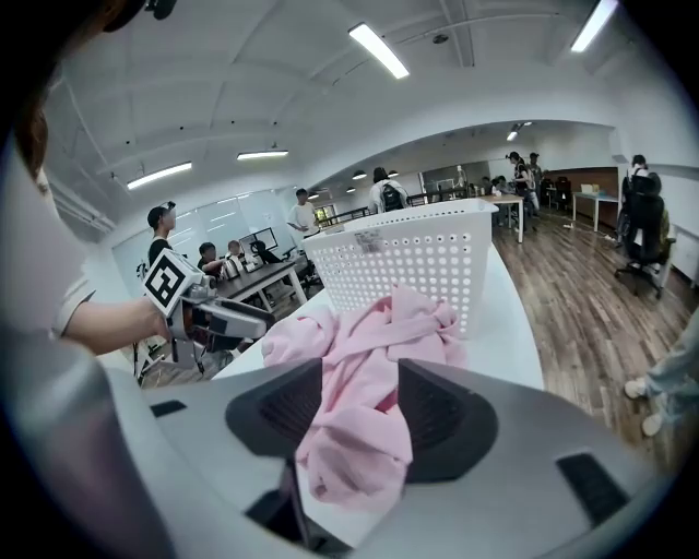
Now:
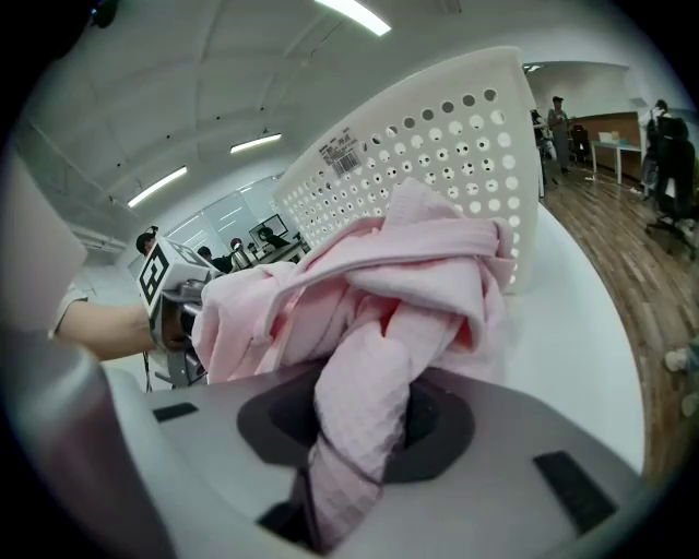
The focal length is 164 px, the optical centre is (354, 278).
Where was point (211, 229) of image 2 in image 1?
[200, 228]
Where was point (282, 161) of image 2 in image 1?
[282, 176]
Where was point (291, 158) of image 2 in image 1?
[292, 176]
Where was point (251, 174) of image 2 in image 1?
[252, 183]
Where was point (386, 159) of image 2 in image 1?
[397, 254]
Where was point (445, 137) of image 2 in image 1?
[434, 253]
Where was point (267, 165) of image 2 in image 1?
[268, 177]
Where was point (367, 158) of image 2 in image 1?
[386, 250]
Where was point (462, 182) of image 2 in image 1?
[439, 277]
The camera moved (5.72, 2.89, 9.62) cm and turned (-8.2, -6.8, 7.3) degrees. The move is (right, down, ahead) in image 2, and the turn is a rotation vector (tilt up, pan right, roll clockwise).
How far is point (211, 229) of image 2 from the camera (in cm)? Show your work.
In image 1: (200, 228)
Lens distortion: too large to triangulate
Estimated depth ≈ 326.3 cm
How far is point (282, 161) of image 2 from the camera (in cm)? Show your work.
In image 1: (282, 176)
Lens distortion: too large to triangulate
Estimated depth ≈ 407.5 cm
